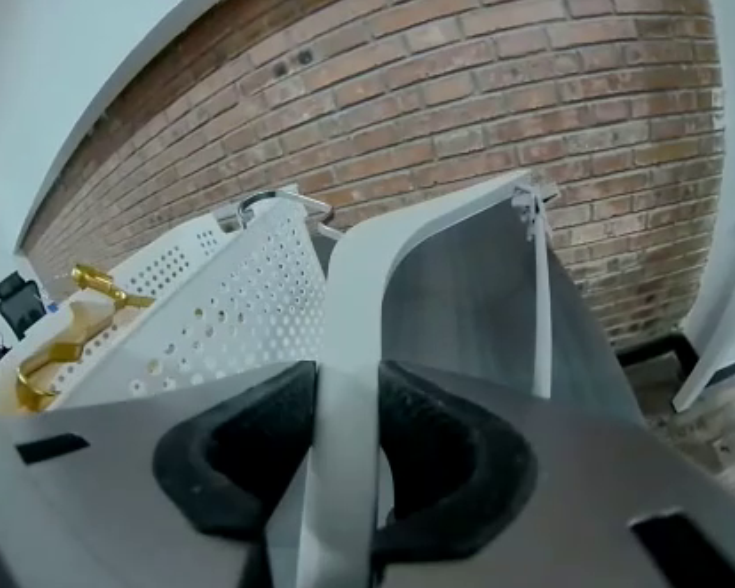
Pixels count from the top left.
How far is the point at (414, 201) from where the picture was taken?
0.619 m
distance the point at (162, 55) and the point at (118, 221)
0.834 m
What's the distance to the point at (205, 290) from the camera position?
0.160 m
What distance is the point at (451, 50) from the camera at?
0.392 m
